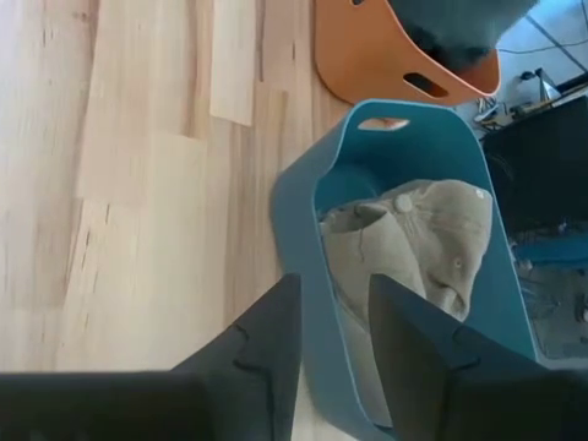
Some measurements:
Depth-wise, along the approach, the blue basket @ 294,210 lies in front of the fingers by 8.1 inches.
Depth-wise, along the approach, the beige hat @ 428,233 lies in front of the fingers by 8.5 inches.
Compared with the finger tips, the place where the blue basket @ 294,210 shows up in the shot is higher.
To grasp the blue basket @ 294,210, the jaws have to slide left.
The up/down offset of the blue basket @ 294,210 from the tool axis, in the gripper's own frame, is 1.8 inches down.
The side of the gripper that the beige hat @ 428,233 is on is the right.
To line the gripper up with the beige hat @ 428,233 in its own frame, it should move 3.7 inches right and 2.8 inches down.
